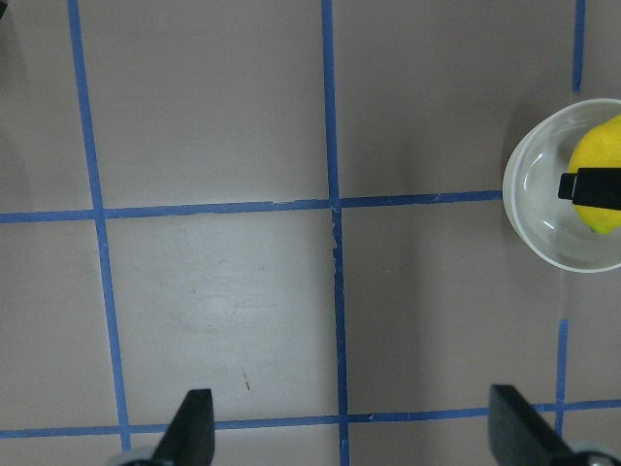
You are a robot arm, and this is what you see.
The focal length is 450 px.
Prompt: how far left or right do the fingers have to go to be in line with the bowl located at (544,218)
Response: That's 218 millimetres to the right.

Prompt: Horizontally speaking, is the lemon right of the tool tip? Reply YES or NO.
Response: YES

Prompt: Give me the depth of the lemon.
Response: Roughly 395 millimetres from the viewpoint.

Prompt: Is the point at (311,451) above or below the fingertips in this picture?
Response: The point at (311,451) appears below the fingertips in the picture.

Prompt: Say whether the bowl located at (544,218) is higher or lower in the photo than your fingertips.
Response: In the photo, the bowl located at (544,218) appears higher than the fingertips.

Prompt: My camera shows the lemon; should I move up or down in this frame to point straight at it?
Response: Needs to go up.

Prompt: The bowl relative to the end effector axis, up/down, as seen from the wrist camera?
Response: Nudge it 40 millimetres up.

